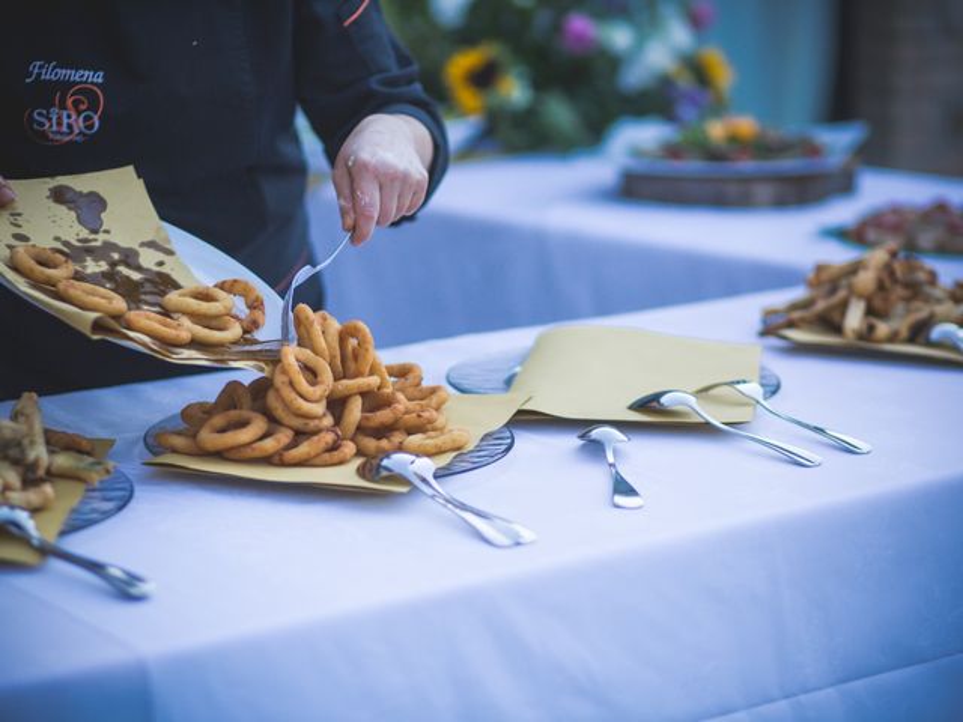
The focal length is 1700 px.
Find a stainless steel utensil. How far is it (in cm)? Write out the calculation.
Position in the image: (698, 411)
Opposite edges: (646, 394), (822, 462)
Span in pixels = sqrt((822 - 646)^2 + (462 - 394)^2) = 189 px
True span: about 17.1 cm
Depth = focal length * true span / span in pixels = 1700 * 17.1 / 189 = 153.8 cm
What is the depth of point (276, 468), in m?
1.413
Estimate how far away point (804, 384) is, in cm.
169.9
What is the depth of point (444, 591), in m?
1.262
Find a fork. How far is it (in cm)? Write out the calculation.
Position in the image: (298, 282)
Opposite edges: (282, 342), (349, 232)
Span in pixels = sqrt((349 - 282)^2 + (342 - 232)^2) = 129 px
True span: about 11.9 cm
Depth = focal length * true span / span in pixels = 1700 * 11.9 / 129 = 156.8 cm
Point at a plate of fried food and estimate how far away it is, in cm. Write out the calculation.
Position in the image: (328, 415)
Opposite edges: (148, 430), (518, 403)
Span in pixels = sqrt((518 - 148)^2 + (430 - 403)^2) = 371 px
True span: about 31.7 cm
Depth = focal length * true span / span in pixels = 1700 * 31.7 / 371 = 145.3 cm
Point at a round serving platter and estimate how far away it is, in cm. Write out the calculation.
Position in the image: (456, 465)
Opposite edges: (146, 435), (510, 450)
Span in pixels = sqrt((510 - 146)^2 + (450 - 435)^2) = 364 px
True span: about 31.3 cm
Depth = focal length * true span / span in pixels = 1700 * 31.3 / 364 = 146.2 cm
